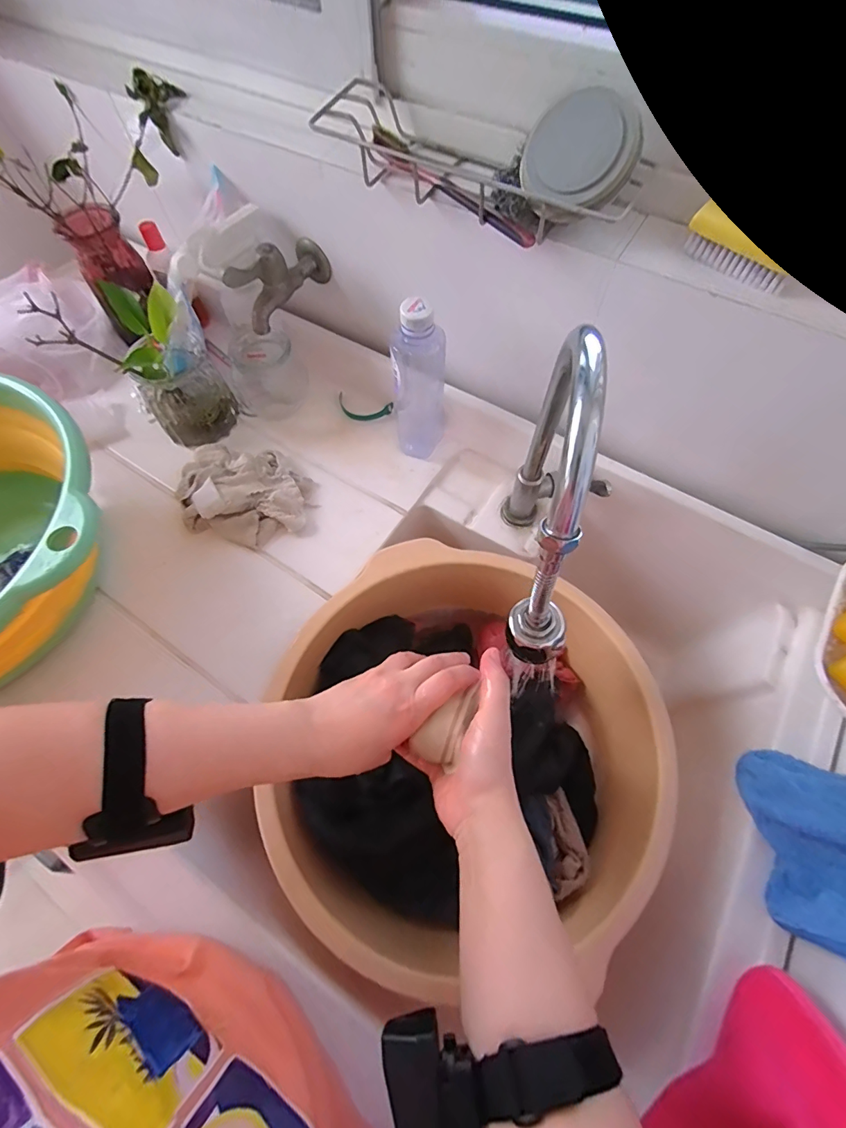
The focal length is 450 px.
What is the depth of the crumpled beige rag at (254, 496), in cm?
53.0
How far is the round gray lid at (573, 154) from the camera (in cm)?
32.9
